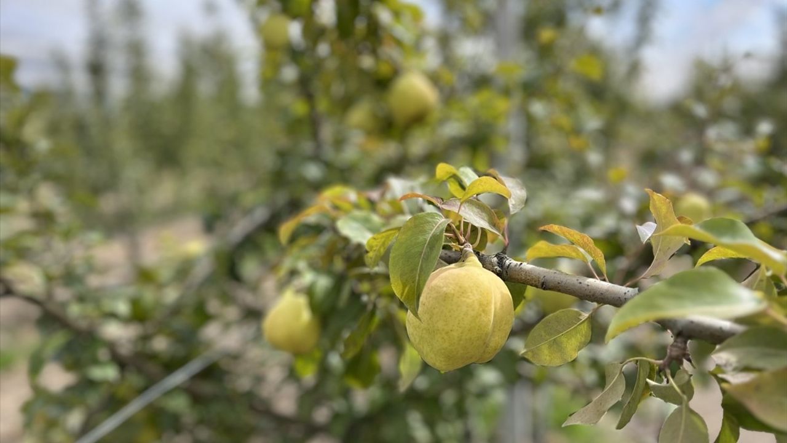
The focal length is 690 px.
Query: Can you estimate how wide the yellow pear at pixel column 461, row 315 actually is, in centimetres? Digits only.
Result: 8
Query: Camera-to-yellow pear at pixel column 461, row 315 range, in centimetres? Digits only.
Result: 48
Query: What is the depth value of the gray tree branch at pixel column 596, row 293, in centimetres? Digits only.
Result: 44
